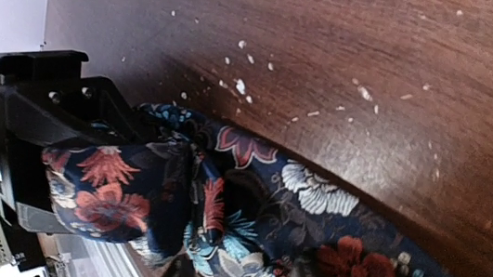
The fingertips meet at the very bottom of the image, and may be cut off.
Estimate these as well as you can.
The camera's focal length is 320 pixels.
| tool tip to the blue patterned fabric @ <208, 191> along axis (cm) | 2 |
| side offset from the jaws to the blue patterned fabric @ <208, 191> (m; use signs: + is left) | +0.01 |
